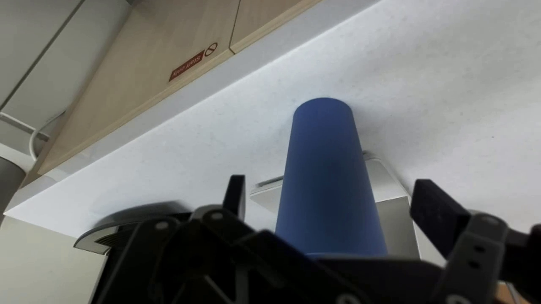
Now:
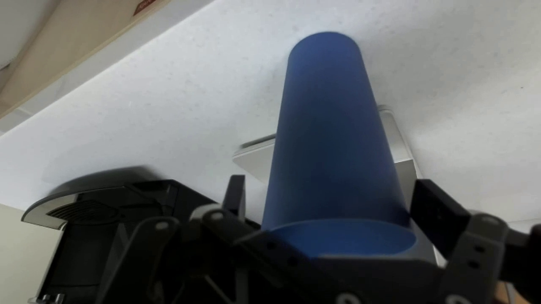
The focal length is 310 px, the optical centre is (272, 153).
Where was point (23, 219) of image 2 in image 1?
[75, 246]
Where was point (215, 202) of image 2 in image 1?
hidden
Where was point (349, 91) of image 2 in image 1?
[332, 155]
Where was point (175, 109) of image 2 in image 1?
[202, 158]
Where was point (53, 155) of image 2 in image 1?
[102, 193]
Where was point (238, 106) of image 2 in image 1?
[253, 155]
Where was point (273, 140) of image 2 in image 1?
[281, 181]
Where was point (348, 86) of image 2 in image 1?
[331, 150]
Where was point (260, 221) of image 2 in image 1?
hidden
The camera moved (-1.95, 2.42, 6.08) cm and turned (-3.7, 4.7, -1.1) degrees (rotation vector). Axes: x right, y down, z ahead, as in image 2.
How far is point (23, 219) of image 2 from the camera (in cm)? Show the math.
Same point in image 1: (75, 246)
Lens distortion: small
Without the rotation = (75, 246) rotated by (3.7, -4.7, 1.1) degrees = (39, 225)
Shift in x = 39 - 23 = 16 px
Pixels from centre = 39 - 272 = -233 px
Depth = (focal length * move right - pixels from centre * move ahead) / shift = (310 * (-1.95) - (-233) * 6.08) / 16 = (-604.5 - (-1416.64)) / 16 = 812.14 / 16 = 50.8 cm
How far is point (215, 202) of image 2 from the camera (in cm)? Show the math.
Same point in image 1: hidden, so can't triangulate
Depth ~ 51.4 cm
